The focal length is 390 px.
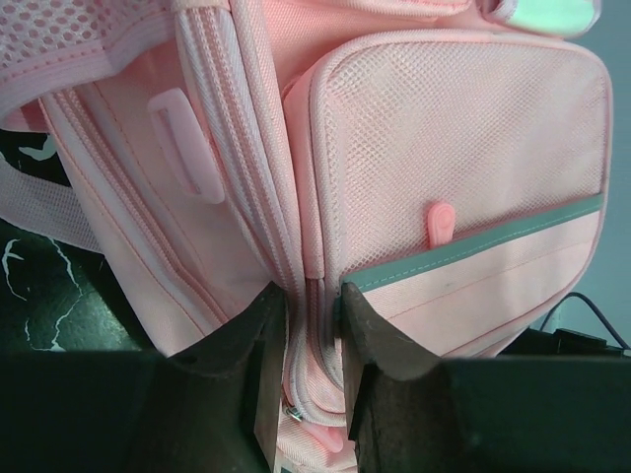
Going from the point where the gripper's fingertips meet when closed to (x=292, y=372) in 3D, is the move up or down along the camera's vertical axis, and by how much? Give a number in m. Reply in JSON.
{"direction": "down", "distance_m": 0.029}

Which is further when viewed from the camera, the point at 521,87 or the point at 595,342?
the point at 595,342

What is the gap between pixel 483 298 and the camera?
19.1 centimetres

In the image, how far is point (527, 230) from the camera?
20.3cm

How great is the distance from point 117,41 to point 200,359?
10.3 cm

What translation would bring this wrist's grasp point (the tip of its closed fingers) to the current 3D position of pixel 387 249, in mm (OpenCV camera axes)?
(30, -15, 3)

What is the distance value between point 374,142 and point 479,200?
0.234 feet

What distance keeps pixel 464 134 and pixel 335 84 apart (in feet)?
0.233

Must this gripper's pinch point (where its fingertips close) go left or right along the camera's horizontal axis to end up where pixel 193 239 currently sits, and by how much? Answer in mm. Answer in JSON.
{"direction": "left", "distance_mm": 44}

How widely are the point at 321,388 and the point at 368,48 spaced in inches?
5.00

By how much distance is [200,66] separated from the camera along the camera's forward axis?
10.3cm

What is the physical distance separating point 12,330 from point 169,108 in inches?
5.16

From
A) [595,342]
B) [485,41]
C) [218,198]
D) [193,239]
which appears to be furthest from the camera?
[595,342]

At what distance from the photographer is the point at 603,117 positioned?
0.227 meters

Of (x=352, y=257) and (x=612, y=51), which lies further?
(x=612, y=51)

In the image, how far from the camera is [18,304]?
168 mm

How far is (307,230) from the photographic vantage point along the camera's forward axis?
0.408 ft

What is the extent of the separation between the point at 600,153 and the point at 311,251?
0.213 m

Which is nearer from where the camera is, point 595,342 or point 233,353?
point 233,353

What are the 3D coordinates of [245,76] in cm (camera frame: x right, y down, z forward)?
(-2.0, -4.6, 10.7)

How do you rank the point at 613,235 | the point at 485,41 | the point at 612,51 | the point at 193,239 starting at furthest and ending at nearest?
the point at 613,235 → the point at 612,51 → the point at 485,41 → the point at 193,239

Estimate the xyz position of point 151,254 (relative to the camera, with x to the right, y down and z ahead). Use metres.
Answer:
(-0.068, 0.006, 0.157)

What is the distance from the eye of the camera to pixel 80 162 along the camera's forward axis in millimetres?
144

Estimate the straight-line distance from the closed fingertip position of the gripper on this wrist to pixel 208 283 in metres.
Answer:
0.042

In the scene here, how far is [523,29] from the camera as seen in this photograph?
19.0 cm

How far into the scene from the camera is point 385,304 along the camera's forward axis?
0.156 metres

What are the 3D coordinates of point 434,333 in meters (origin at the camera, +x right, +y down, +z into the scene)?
(0.054, 0.043, 0.176)
